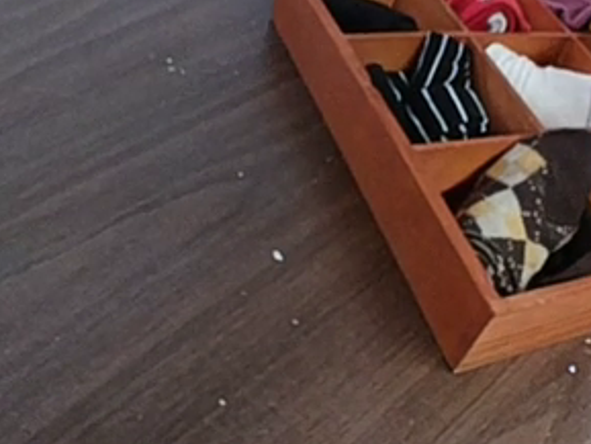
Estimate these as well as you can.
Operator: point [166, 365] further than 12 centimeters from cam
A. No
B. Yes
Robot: B.
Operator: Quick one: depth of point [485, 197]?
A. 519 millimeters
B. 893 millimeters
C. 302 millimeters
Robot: C.
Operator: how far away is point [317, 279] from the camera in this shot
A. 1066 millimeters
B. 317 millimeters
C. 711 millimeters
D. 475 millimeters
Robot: B.
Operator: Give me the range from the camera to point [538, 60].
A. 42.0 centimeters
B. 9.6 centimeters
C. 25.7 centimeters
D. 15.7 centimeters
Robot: A.
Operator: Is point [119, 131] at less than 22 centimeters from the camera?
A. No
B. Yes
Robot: A.
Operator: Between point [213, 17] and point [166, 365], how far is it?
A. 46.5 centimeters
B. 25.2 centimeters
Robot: B.
